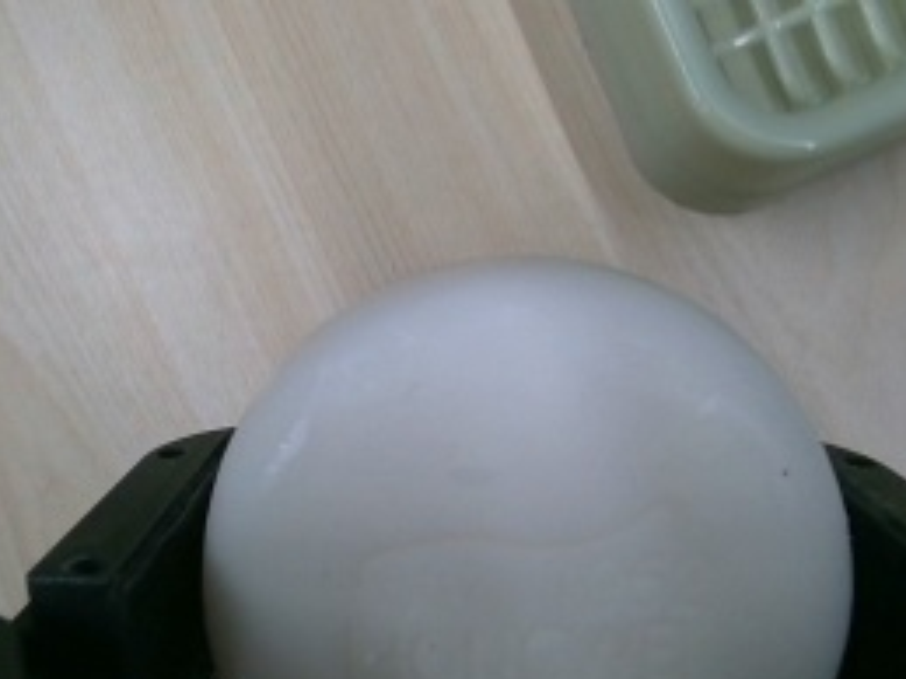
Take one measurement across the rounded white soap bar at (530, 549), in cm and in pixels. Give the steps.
Real span ≈ 6.1 cm
Edge pixels: (208, 549), (844, 549)
Span in pixels = 844 - 208 = 636 px
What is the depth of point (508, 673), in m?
0.067
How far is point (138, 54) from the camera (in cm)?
16.0
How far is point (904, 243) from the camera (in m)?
0.153
